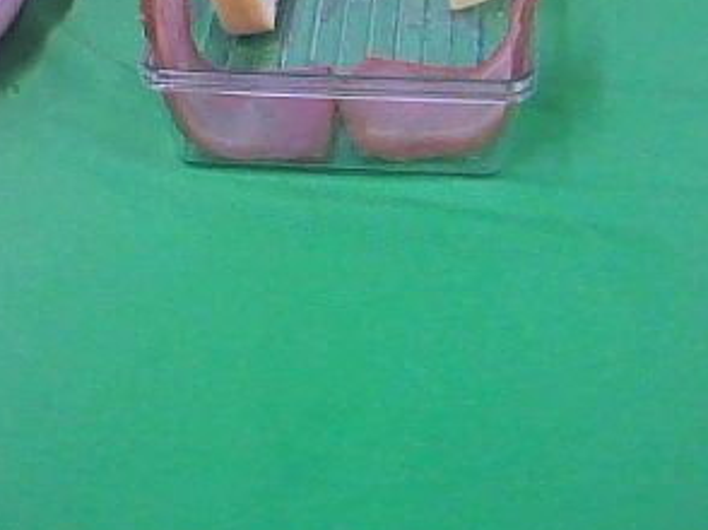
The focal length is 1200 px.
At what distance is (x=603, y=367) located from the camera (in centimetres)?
38.4

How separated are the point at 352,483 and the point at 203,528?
0.05m

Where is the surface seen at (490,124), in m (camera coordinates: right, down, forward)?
(0.045, -0.047, 0.410)

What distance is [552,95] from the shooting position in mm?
457

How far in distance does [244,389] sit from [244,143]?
0.311 ft

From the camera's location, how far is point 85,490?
36.2 cm

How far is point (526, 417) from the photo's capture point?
14.71 inches

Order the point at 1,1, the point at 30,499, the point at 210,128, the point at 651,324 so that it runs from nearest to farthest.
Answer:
the point at 30,499
the point at 651,324
the point at 210,128
the point at 1,1

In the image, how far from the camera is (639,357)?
386mm

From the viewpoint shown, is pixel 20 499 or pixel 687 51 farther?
pixel 687 51

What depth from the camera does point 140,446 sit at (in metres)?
0.37

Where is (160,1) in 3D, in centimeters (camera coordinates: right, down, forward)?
(-6.6, -8.9, 41.1)

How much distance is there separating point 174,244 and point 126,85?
8.3cm

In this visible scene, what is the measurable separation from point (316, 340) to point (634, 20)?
0.625ft

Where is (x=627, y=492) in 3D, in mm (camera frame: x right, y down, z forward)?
(80, 67, 357)

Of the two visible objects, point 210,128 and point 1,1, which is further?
point 1,1

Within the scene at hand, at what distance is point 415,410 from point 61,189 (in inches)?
6.22

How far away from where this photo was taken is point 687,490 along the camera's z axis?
0.36 m

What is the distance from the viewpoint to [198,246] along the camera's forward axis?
16.48 inches

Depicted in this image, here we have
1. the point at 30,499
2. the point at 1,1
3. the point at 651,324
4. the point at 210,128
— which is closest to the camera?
the point at 30,499

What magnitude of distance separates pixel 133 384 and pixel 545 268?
0.467 ft

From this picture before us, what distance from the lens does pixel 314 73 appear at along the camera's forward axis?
399mm

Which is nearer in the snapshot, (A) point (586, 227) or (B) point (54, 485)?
(B) point (54, 485)
